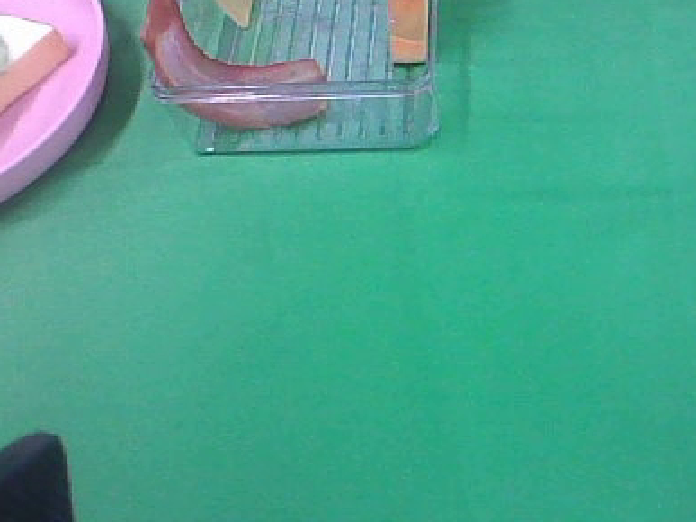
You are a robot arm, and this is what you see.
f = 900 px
Q: Does the end effector need a leftward or rightward shift to align with the tray at (308, 121)?
(A) left (B) right
A: A
Q: How far to go forward till I'm level with the tray at (308, 121)?
(A) 695mm (B) 1465mm (C) 330mm
A: C
